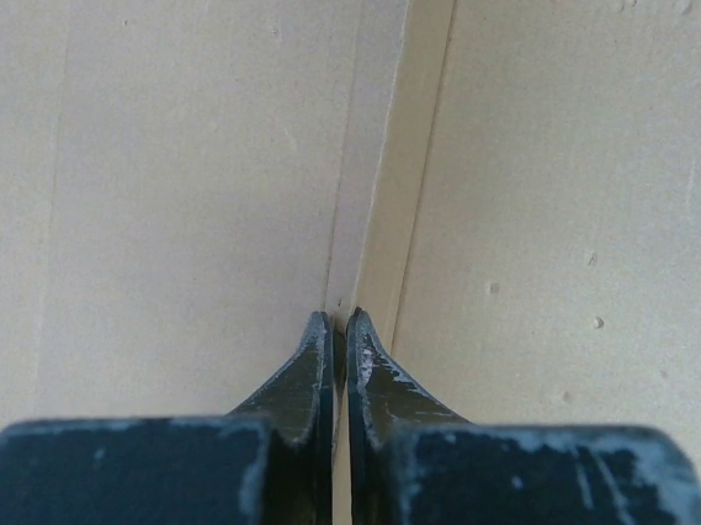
The spot at (694, 134) or the spot at (44, 441), which one's closer? Answer in a sentence.
It looks like the spot at (44, 441) is nearer.

The spot at (78, 276) or the spot at (651, 328), which one's closer? Answer in a sentence.
It looks like the spot at (651, 328) is nearer.

How far back from the lens is the spot at (440, 147)? Answer in a sentence.
Its depth is about 7.3 inches.

